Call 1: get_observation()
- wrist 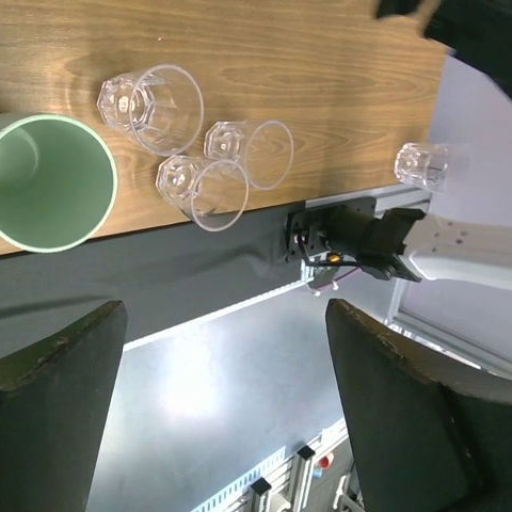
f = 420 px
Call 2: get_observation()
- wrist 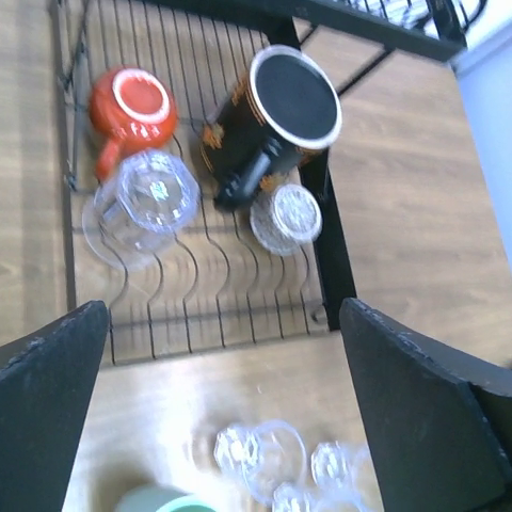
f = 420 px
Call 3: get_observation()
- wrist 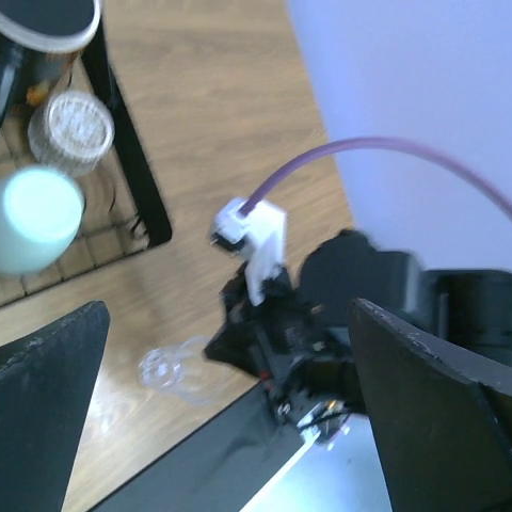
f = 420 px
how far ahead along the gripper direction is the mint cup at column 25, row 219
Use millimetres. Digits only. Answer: 113
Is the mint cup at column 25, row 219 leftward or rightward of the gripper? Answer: left
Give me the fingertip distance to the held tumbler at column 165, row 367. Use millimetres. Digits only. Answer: 343
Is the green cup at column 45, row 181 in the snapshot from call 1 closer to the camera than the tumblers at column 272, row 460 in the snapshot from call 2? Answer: yes
